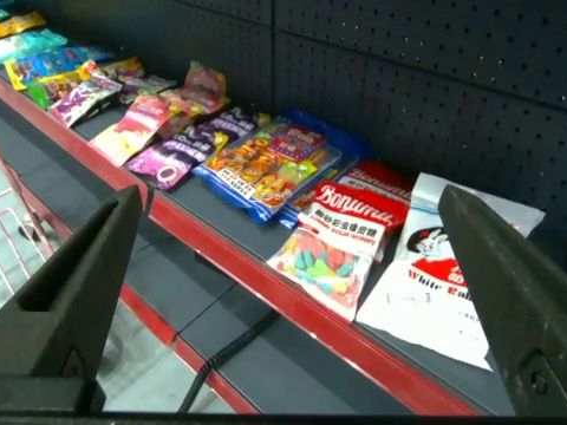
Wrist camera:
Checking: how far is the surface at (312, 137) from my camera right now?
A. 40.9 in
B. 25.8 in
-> B
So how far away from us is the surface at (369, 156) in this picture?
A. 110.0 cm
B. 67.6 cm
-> B
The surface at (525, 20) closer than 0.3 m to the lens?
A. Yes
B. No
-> B
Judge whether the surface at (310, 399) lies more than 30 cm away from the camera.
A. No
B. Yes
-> B
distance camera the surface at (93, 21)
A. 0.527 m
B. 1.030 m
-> B
